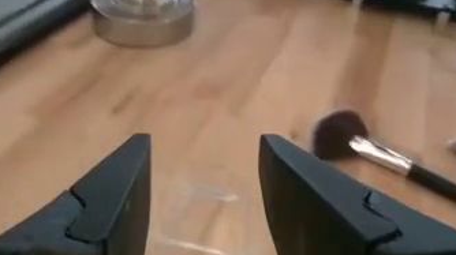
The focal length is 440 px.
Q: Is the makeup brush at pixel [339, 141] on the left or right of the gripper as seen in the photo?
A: right
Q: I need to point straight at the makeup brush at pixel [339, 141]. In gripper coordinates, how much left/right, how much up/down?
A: 132 mm right, then 120 mm down
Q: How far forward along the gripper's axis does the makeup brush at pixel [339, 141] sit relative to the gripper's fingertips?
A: 234 mm
